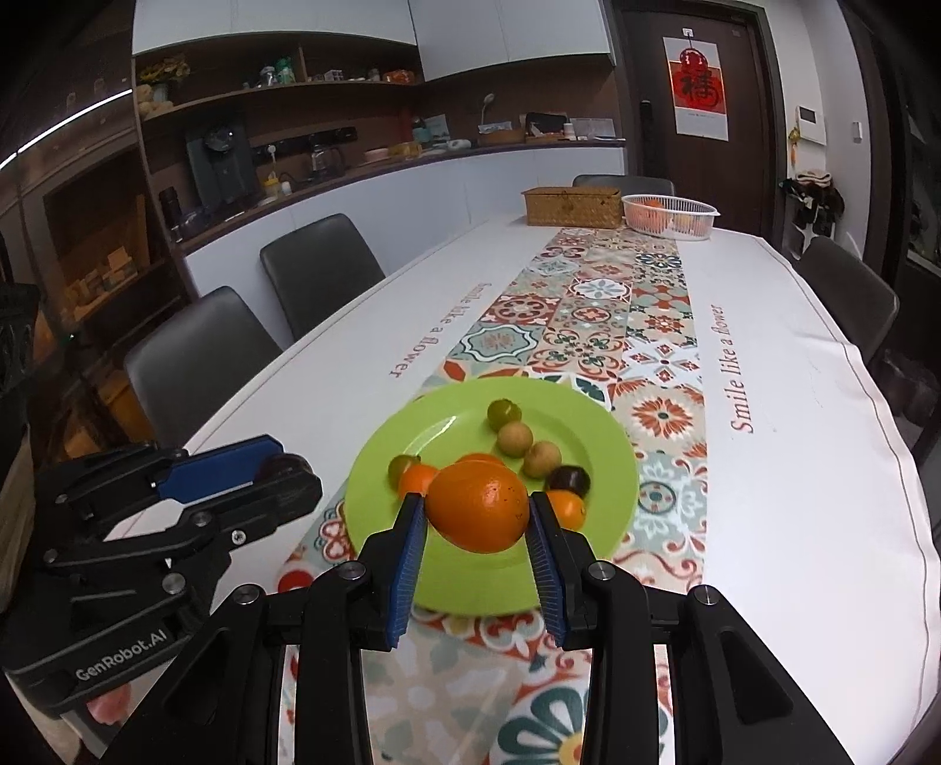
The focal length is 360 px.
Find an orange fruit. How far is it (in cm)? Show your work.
Position in the image: (475, 503)
Endpoints: (424, 506), (528, 506)
Apparent size = 528 - 424 = 104 px
Actual size ≈ 3.3 cm
Distance = focal length · actual size / apparent size = 360 · 3.3 / 104 = 11.4 cm
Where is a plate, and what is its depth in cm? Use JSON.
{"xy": [442, 426], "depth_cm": 32.4}
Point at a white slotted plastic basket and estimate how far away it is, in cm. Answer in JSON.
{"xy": [648, 213], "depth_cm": 73.1}
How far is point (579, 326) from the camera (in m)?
0.443
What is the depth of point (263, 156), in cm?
108.2
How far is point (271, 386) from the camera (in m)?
0.463
